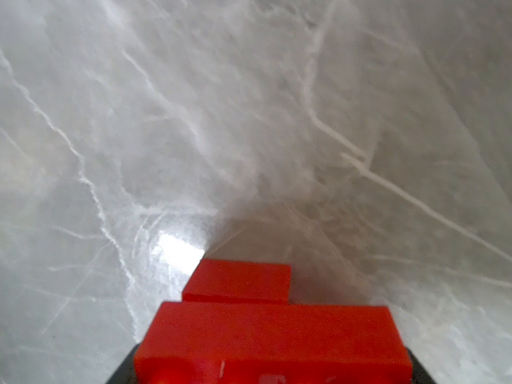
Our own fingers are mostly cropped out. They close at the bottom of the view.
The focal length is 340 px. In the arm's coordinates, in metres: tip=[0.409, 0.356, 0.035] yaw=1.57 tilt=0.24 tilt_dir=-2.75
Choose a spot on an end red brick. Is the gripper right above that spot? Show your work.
End red brick: at (270, 357)
Where the gripper would land: (276, 365)
Gap right in the picture ≈ 0.000 m
Gap up in the picture ≈ 0.014 m
Picture right, in the arm's axes = (cos(yaw), sin(yaw)) = (cos(1.57), sin(1.57)) = (0.001, 1.000)
Picture up, in the arm's axes = (-sin(yaw), cos(yaw)) = (-1.000, 0.001)
Move = gap right * picture right + gap up * picture up = 0.000 * (0.001, 1.000) + 0.014 * (-1.000, 0.001) = (-0.014, 0.000) m
Target = tip + move = (0.409, 0.356) + (-0.014, 0.000) = (0.395, 0.356) m
Distance to move = sqrt((-0.014)^2 + 0.000^2) = 0.014 m
Lined up (within 0.02 m)? 0.014 < 0.02, so yes
